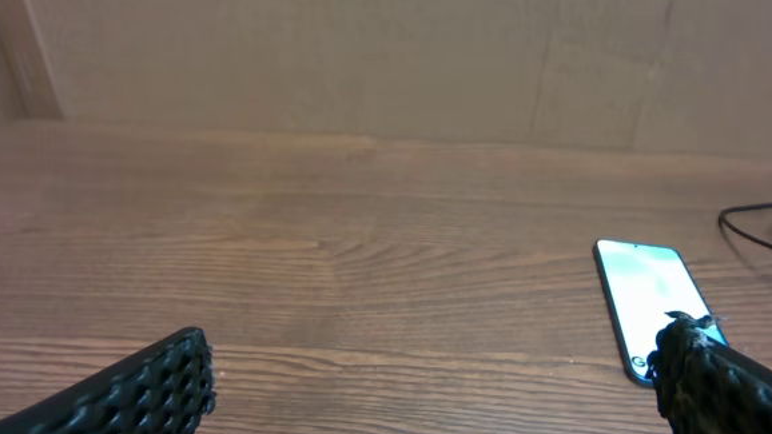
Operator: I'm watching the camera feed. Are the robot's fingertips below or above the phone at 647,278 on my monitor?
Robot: below
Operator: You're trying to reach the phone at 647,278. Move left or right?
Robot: right
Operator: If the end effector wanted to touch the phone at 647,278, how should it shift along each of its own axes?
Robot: right 192 mm, down 150 mm and forward 228 mm
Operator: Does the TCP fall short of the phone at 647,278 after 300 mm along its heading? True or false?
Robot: false
